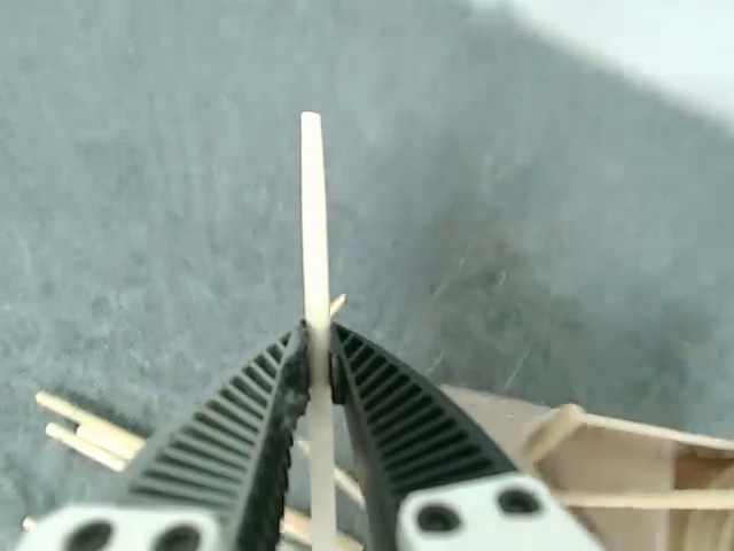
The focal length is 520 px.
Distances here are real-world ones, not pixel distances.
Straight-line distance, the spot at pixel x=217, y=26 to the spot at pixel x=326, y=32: 7 cm.
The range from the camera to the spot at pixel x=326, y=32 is 33 cm.
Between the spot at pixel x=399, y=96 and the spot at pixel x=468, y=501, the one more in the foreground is the spot at pixel x=468, y=501.
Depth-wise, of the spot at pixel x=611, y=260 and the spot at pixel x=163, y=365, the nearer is the spot at pixel x=163, y=365.
